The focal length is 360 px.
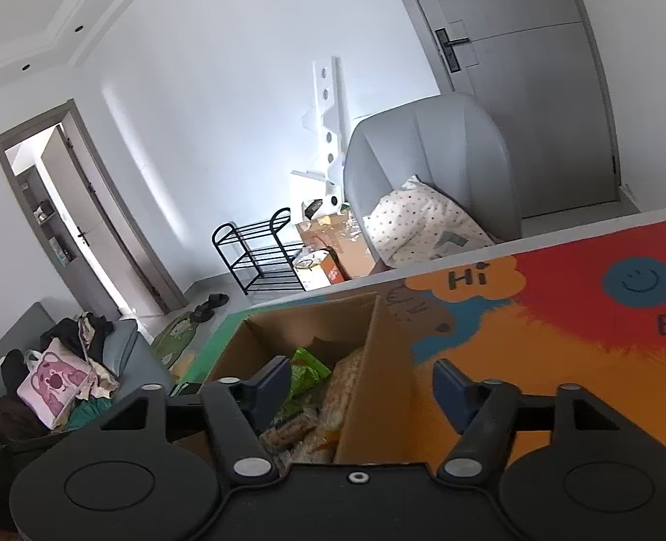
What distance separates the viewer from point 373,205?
99.3 centimetres

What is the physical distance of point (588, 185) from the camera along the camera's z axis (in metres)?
1.541

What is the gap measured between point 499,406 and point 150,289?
10.617ft

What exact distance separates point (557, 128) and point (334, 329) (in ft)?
5.777

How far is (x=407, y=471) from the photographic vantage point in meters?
0.055

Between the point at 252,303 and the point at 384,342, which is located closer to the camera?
the point at 384,342

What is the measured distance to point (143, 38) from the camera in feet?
5.967

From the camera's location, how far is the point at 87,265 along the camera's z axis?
327.0cm

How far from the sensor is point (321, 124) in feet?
5.736

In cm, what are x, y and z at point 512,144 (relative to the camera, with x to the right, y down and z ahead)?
(90.4, -65.3, 159.4)

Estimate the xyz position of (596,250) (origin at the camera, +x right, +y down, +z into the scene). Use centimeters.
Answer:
(32.3, -2.6, 35.7)

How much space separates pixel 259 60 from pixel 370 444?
81.01 inches

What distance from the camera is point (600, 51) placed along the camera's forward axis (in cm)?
111.1

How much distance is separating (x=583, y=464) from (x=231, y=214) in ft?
8.290

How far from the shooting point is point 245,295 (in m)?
2.509

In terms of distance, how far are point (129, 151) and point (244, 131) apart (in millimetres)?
1130

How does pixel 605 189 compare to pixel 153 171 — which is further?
pixel 153 171

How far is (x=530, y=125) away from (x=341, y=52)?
102.9 cm

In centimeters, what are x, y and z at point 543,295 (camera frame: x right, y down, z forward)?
(23.0, 2.7, 34.5)

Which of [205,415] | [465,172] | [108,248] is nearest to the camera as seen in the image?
[205,415]

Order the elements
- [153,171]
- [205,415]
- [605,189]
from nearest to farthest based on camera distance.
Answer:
[205,415] → [605,189] → [153,171]

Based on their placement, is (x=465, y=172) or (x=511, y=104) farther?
(x=511, y=104)

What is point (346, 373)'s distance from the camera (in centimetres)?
27.5
